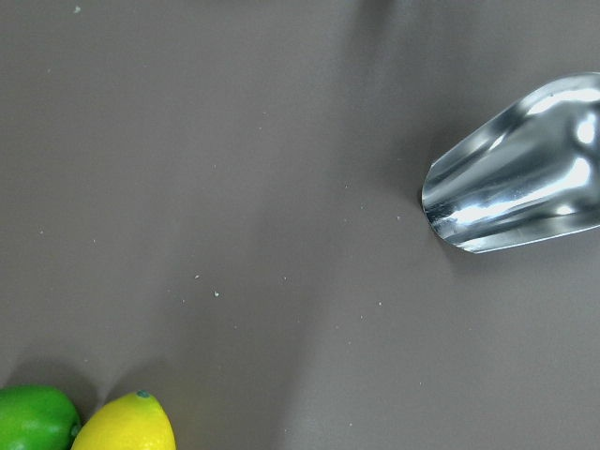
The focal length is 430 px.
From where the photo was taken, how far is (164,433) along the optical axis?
28.5 centimetres

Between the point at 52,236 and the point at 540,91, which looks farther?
the point at 52,236

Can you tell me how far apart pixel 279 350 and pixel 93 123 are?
223mm

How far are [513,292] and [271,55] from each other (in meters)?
0.25

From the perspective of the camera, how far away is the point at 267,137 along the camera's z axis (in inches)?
12.80

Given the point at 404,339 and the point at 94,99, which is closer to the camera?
the point at 404,339

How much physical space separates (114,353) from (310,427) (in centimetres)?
15.4

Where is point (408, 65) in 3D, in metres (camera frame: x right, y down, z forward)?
(0.080, -0.118, 0.324)

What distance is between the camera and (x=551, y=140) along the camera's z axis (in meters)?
0.30

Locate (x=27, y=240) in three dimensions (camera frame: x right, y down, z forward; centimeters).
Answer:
(-20.8, 1.3, 32.9)

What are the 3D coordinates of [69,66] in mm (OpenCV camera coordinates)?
(-180, -122, 336)

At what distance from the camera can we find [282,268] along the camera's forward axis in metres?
0.32

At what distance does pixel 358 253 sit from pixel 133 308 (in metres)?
0.17

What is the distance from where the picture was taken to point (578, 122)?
29.3cm

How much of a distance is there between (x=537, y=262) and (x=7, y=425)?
37.1 cm

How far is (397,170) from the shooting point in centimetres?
31.9

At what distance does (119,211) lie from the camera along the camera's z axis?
1.073 ft

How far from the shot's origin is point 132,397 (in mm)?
292

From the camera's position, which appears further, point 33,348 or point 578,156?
point 33,348

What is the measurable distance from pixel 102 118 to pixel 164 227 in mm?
97

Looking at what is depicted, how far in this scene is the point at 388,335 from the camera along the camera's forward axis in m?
0.31
